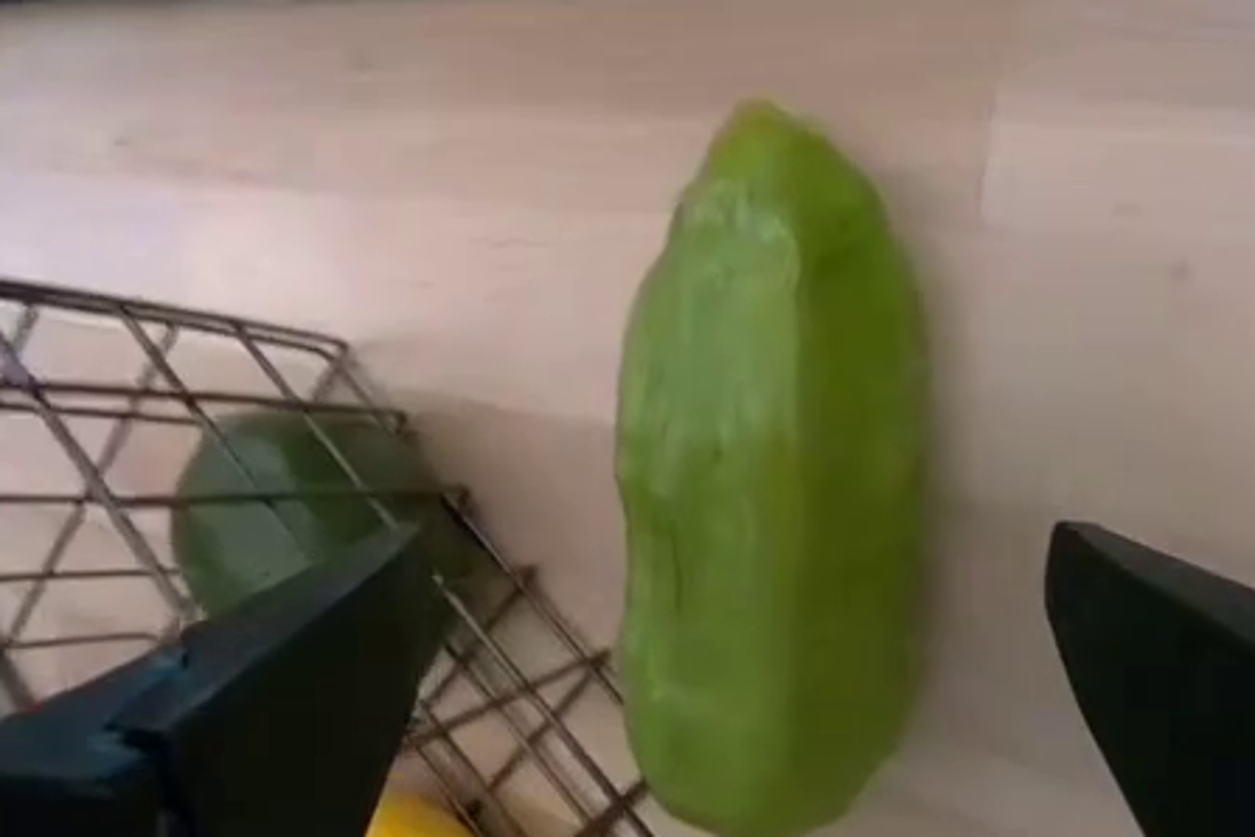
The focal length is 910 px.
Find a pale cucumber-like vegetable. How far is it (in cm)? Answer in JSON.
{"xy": [770, 389], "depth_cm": 13.8}
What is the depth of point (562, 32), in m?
0.21
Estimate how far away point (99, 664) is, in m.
0.30
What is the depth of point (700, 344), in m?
0.14
